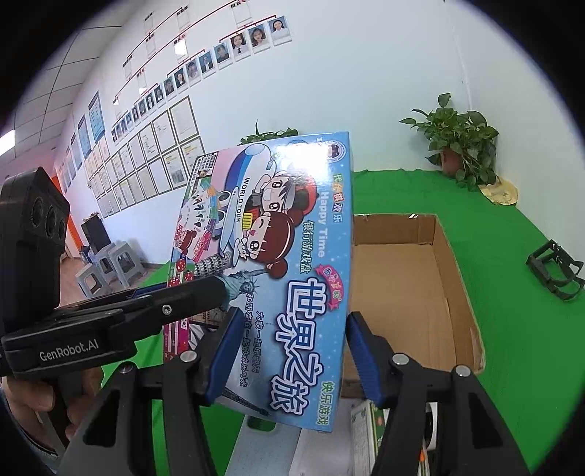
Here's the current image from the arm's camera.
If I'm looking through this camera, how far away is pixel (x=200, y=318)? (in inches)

5.1 in

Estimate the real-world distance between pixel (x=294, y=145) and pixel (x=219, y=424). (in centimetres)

31.6 cm

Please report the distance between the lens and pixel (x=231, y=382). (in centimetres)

11.3 cm

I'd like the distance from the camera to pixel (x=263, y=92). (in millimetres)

1016 mm

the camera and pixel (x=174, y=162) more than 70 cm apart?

Yes

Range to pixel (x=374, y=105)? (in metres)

0.886 m

